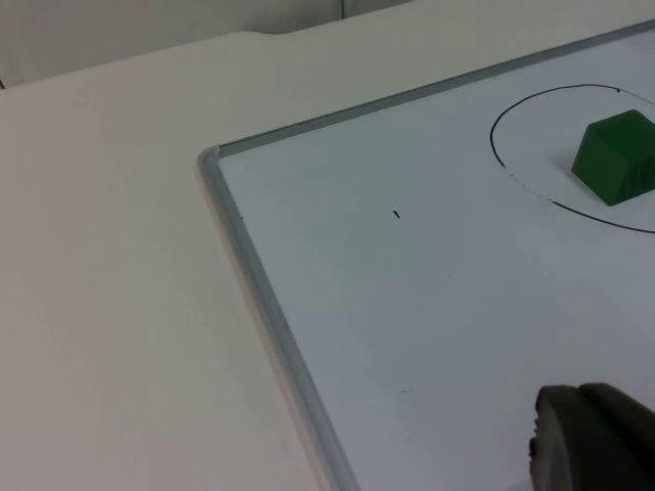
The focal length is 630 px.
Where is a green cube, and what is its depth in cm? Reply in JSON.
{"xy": [615, 161], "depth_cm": 49.2}
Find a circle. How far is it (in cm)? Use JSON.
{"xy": [535, 137], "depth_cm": 57.9}
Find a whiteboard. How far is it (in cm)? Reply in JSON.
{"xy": [442, 275], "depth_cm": 47.8}
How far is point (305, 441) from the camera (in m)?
0.396
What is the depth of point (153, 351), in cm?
44.6
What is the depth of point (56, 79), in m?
0.681
